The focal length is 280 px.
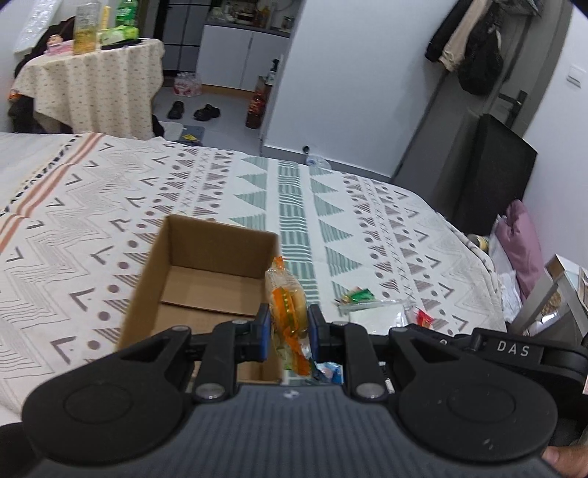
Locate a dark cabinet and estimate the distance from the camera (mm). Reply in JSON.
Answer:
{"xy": [493, 173], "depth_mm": 684}

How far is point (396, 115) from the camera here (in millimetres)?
1492

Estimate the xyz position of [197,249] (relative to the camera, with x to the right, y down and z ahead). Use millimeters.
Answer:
(-130, 7, 369)

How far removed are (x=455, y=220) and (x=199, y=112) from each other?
1837 mm

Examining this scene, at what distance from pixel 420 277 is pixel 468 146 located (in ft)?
1.689

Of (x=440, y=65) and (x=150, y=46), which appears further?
(x=440, y=65)

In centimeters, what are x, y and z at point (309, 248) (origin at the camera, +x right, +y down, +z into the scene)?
(3.6, 0.7, 50.8)

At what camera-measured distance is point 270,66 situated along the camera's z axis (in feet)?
7.375

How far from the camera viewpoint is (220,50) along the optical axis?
208.7cm

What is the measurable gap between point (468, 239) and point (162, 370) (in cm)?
76.2

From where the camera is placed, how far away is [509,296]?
0.570m

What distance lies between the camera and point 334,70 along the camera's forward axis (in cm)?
130.2

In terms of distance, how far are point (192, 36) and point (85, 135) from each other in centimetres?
271.8

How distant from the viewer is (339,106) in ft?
4.808

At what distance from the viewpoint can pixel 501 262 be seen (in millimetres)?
598

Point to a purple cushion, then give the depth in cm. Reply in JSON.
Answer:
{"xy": [522, 243], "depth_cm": 56.0}

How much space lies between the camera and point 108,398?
4.7 centimetres

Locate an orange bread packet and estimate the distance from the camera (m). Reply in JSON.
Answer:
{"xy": [289, 307], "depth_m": 0.140}

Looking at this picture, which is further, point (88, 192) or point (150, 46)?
point (150, 46)

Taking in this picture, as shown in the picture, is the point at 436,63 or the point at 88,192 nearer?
the point at 88,192

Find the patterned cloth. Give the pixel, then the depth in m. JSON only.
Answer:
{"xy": [368, 221], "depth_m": 0.619}
